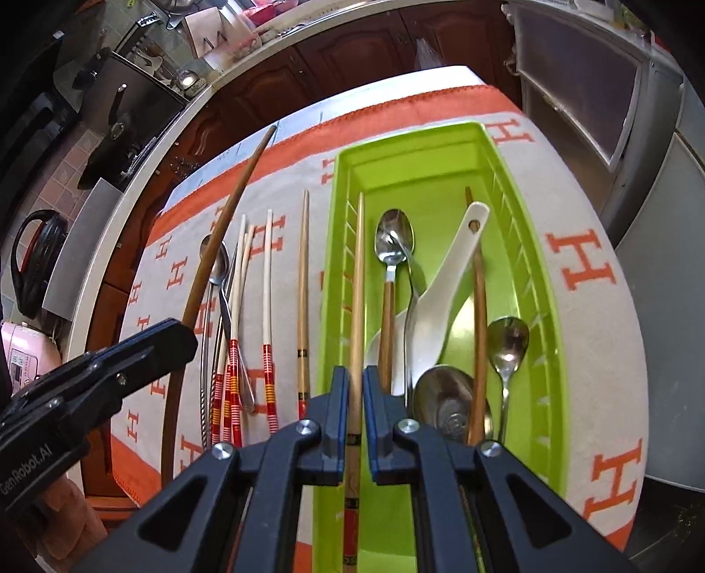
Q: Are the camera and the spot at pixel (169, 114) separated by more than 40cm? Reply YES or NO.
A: YES
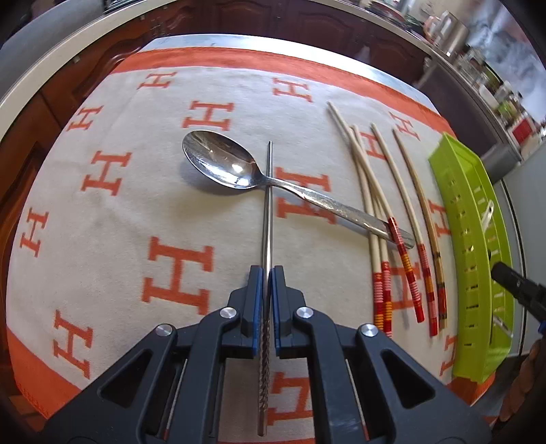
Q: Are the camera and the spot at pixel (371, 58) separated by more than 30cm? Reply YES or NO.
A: YES
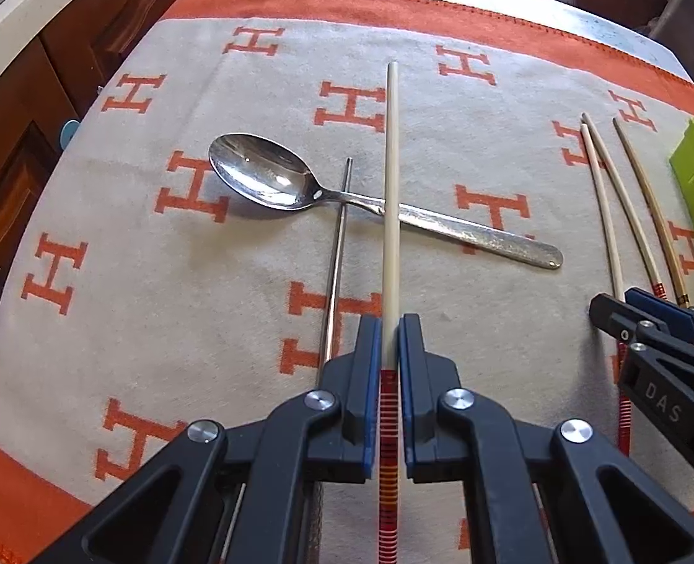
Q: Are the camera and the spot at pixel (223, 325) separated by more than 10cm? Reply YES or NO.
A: YES
